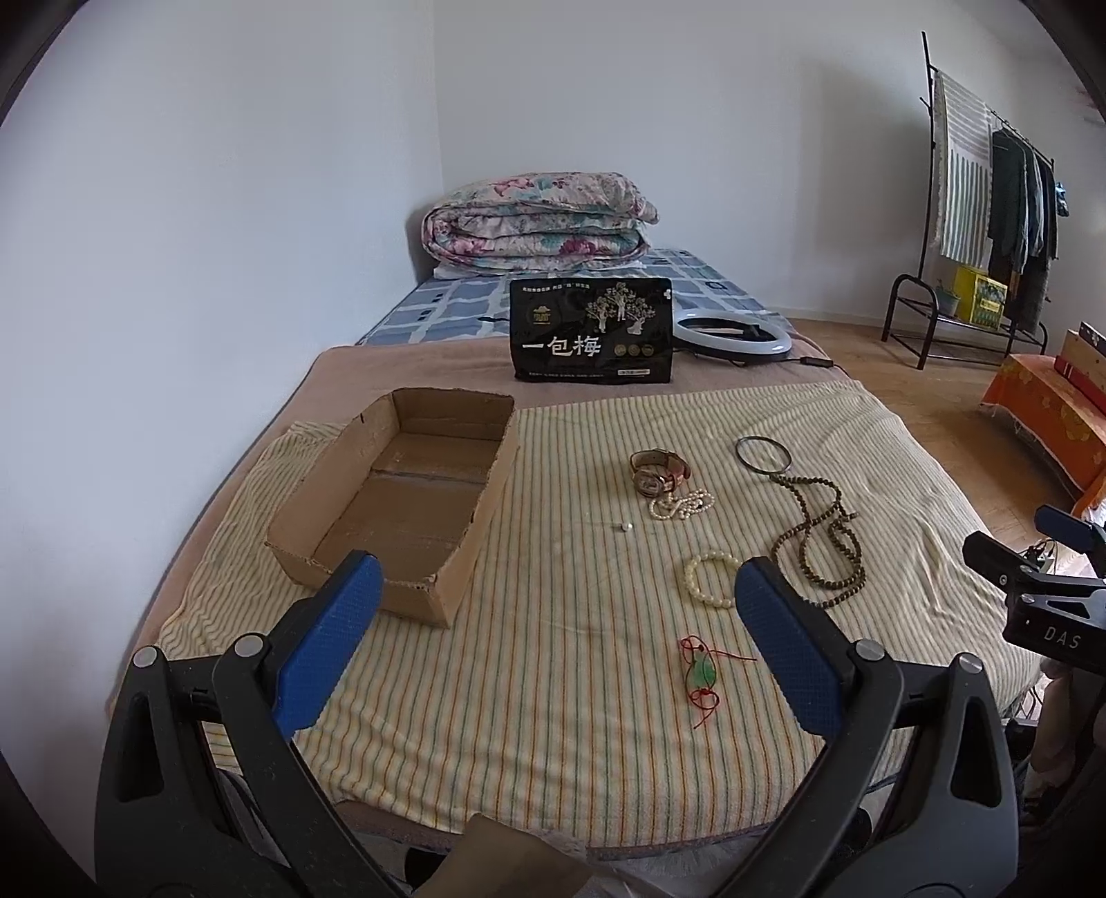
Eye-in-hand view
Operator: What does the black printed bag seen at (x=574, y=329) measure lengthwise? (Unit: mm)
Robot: about 232 millimeters
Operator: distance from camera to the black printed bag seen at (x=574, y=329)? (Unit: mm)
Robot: about 597 millimeters
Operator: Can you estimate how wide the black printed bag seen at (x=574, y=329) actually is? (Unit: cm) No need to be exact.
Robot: about 15 centimeters
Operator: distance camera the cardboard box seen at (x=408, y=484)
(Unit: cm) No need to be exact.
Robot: about 43 centimeters
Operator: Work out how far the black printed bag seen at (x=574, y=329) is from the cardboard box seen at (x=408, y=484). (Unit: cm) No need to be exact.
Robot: about 32 centimeters
